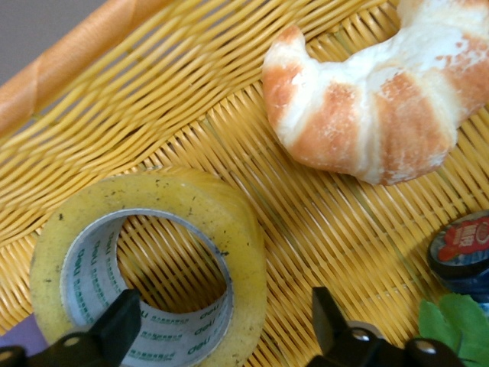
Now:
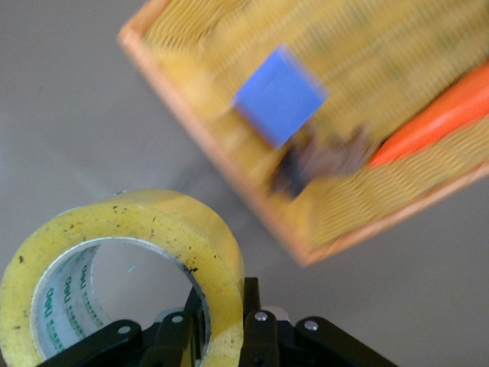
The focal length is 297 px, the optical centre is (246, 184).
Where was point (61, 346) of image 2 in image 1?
moved
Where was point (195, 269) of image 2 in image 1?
moved
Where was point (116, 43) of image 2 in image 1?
out of view
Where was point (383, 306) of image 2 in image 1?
out of view
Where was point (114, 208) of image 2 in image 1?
moved
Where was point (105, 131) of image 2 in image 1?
out of view
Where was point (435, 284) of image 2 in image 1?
out of view
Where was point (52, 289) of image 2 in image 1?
moved
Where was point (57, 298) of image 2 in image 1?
moved
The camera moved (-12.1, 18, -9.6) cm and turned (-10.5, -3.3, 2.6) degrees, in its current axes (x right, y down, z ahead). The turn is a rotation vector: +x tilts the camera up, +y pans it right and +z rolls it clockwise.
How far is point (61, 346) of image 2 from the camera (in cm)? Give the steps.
In image 1: it moved, so can't triangulate
Depth by eye: about 13.1 cm
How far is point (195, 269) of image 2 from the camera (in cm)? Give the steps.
In image 1: it moved, so can't triangulate
Depth by eye: about 11.7 cm
